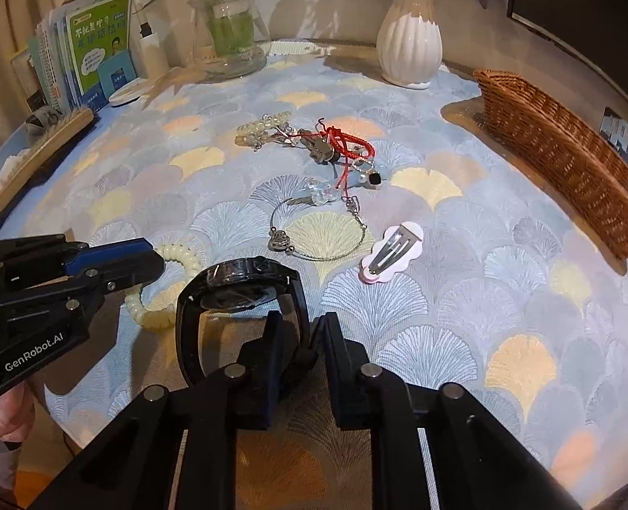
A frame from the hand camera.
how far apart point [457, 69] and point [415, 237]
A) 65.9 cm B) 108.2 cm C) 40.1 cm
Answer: C
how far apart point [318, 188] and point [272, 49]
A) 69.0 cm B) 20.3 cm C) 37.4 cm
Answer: C
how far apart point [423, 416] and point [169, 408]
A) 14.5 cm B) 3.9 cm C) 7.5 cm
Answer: C
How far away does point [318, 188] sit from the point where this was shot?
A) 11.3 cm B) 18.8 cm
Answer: B
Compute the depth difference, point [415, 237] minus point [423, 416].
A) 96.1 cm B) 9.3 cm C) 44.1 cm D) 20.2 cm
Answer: B
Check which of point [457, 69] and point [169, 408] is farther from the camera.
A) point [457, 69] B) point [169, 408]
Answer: A
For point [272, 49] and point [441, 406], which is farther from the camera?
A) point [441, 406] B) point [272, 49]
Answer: B
